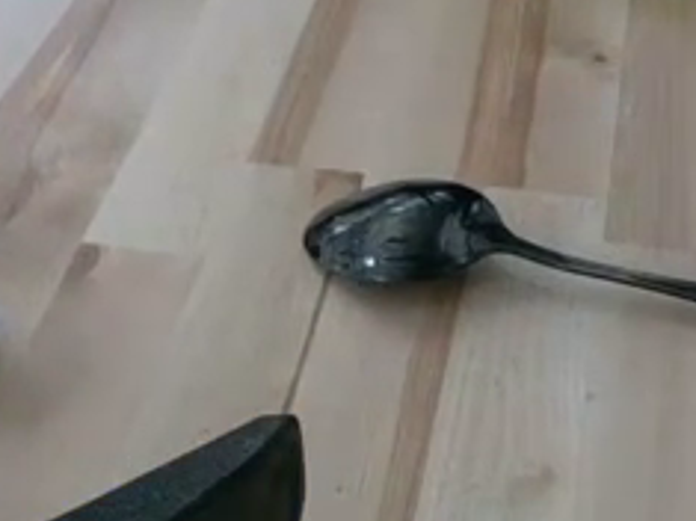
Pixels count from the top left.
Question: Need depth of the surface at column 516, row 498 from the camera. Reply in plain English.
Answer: Roughly 0.266 metres from the viewpoint.

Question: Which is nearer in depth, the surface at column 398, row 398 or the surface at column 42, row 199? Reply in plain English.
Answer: Pretty sure it's the surface at column 398, row 398.

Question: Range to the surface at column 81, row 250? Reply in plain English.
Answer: About 0.348 metres.

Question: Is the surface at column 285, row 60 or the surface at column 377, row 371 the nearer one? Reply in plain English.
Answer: The closer one is the surface at column 377, row 371.

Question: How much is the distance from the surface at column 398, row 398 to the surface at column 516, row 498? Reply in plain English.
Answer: 0.049 metres or so.

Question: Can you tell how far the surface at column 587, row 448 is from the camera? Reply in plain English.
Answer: The camera is 0.272 metres from the surface at column 587, row 448.

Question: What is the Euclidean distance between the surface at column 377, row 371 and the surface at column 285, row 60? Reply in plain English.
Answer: 0.153 metres or so.

